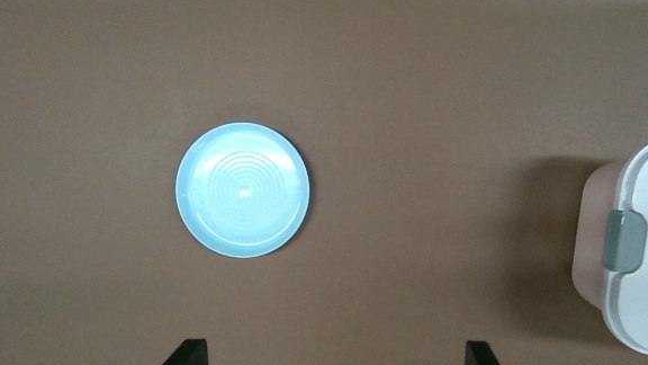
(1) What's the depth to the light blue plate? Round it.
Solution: 0.61m
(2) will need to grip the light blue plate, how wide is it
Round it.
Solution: 0.19m
